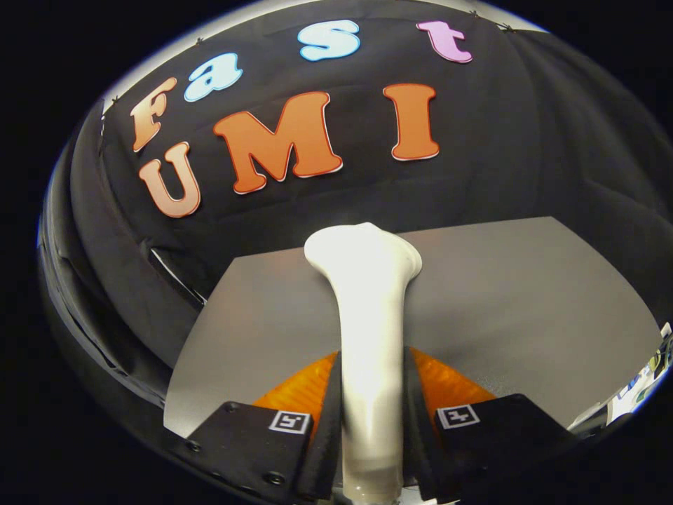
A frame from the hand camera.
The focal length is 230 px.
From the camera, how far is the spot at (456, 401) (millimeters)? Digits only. 66
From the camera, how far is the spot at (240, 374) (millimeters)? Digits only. 160
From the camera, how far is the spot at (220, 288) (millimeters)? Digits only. 266
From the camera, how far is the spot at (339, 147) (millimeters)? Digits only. 719
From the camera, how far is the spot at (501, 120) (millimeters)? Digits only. 590
